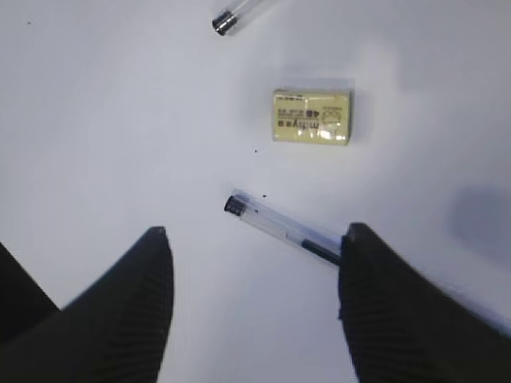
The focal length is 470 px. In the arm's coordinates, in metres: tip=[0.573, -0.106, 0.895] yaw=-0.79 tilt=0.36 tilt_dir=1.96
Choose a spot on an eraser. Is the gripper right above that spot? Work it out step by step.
Eraser: pixel (311, 115)
Spot straight below the gripper: (314, 144)
Gap right in the image: about -0.001 m
Gap up in the image: about 0.013 m
Image right, in the arm's axes = (cos(yaw), sin(yaw)) = (cos(-0.79), sin(-0.79)) = (0.704, -0.710)
Image up, in the arm's axes = (-sin(yaw), cos(yaw)) = (0.710, 0.704)
Move = gap right * image right + gap up * image up = -0.001 * (0.704, -0.710) + 0.013 * (0.710, 0.704) = (0.009, 0.010) m
New position = tip + move = (0.573, -0.106) + (0.009, 0.010) = (0.582, -0.096) m
Distance to move = sqrt(0.009^2 + 0.010^2) = 0.013 m
Lined up (within 0.02 m)? 0.013 < 0.02, so yes
